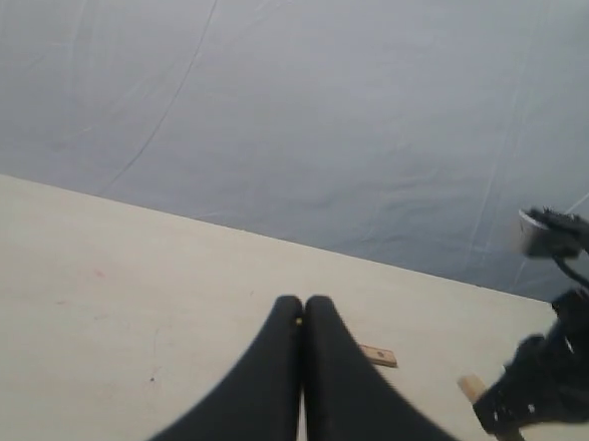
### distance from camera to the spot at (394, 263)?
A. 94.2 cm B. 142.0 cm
A

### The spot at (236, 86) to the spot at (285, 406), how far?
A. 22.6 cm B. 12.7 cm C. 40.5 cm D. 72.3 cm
D

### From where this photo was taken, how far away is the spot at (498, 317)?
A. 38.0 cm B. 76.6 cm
B

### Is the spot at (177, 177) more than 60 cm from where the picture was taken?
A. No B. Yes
B

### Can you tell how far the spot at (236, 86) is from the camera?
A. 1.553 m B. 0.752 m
B

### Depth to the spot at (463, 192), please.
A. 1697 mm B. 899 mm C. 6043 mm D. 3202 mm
B

